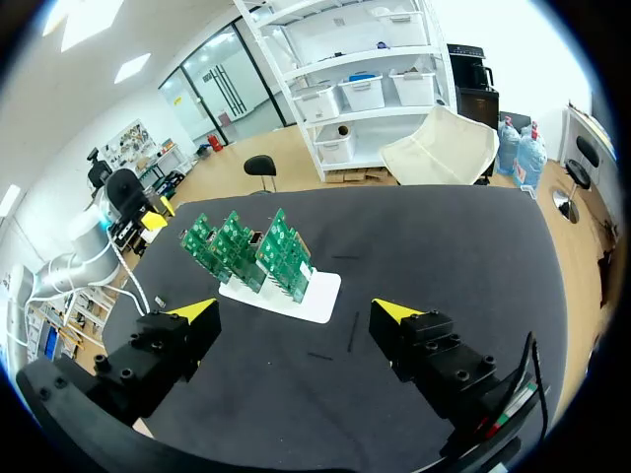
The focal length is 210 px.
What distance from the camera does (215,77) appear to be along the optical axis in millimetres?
2807

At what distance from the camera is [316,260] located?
0.345 m

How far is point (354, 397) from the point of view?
0.180 m

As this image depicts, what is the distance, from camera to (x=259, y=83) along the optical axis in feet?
9.203

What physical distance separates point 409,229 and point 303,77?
1.819 m

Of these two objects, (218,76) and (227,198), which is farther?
(218,76)

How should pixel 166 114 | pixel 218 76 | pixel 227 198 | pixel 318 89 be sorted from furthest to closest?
pixel 166 114
pixel 218 76
pixel 318 89
pixel 227 198

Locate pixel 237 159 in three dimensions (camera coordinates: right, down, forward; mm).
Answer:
(-1050, -1141, 3105)

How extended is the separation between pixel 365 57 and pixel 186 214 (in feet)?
4.256

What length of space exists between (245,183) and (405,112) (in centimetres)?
188.2

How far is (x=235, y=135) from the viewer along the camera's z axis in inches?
152.31

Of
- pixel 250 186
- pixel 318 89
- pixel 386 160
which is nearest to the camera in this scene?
pixel 386 160

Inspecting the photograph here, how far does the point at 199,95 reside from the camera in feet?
10.312

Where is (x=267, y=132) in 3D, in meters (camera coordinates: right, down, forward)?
(-0.640, -1.798, 3.510)

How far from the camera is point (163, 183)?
319.9 cm

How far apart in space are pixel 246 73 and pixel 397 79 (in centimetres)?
290.1

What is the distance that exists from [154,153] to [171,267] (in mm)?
4152

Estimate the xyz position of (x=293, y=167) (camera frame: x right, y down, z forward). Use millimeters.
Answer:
(-100, -689, 2208)

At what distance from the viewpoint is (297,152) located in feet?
8.031

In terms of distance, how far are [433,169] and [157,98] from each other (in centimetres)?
505.6

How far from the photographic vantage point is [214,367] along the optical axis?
0.266 m

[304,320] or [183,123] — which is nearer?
[304,320]

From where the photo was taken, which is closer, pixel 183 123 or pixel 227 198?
pixel 227 198
